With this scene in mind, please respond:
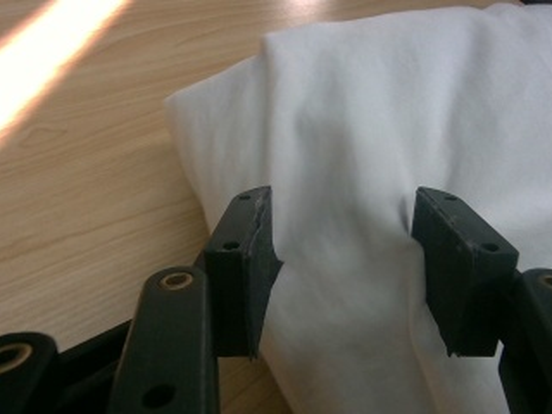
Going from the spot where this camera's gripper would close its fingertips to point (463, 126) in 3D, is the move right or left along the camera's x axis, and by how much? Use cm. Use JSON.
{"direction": "right", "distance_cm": 4.5}

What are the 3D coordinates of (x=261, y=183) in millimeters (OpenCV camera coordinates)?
(-5, -8, 130)

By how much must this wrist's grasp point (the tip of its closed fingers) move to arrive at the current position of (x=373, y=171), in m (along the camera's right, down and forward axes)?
(0.010, -0.018, 0.001)

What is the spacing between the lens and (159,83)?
23.5cm

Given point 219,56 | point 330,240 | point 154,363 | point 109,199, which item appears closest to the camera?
point 154,363

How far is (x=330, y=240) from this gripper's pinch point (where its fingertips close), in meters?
0.005

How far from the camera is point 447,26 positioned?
5.78 inches

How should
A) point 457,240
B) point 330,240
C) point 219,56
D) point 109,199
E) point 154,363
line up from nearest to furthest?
point 154,363 → point 457,240 → point 330,240 → point 109,199 → point 219,56

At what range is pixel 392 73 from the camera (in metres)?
0.13

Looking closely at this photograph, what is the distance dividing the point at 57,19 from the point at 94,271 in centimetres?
18.9

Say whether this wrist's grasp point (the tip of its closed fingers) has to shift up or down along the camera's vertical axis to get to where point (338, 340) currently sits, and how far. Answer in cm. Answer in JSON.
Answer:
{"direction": "down", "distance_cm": 2.8}

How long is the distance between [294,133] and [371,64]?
0.04 m

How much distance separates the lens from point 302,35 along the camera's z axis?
0.15 metres

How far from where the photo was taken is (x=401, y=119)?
0.407ft

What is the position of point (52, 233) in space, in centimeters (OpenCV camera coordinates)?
(-9.6, 1.2, 17.0)

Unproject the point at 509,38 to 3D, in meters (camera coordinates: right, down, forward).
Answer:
(0.093, -0.067, 0.141)

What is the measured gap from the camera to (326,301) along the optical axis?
106 mm

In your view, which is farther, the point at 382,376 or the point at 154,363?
the point at 382,376

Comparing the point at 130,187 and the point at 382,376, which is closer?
the point at 382,376

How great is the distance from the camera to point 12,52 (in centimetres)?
23.3

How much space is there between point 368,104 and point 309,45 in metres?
0.04

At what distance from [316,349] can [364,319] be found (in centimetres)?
1.5

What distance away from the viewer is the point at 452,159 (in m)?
0.12

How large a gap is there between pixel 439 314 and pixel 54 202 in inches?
6.68

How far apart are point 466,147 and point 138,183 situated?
0.15 m

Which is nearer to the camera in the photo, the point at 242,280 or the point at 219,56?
the point at 242,280

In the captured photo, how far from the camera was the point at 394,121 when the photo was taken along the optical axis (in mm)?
123
